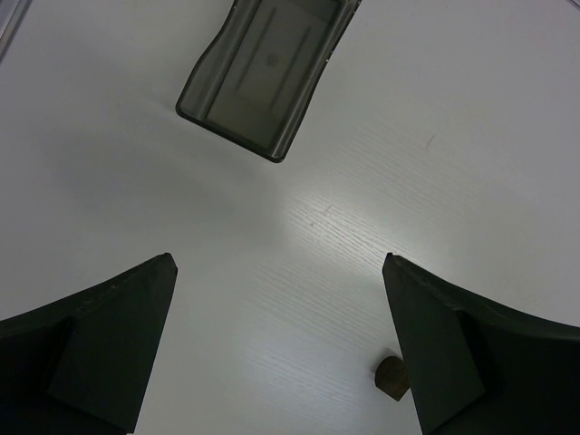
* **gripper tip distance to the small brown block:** 10 in.
